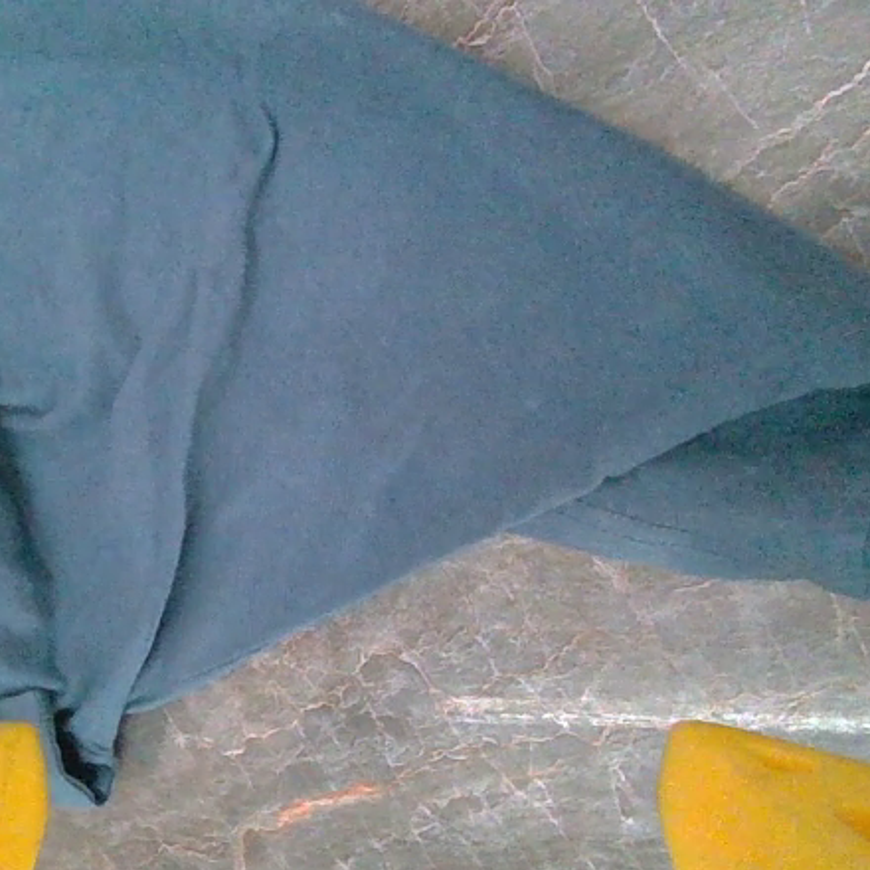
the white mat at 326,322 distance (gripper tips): Not in the image
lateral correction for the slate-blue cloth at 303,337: Left
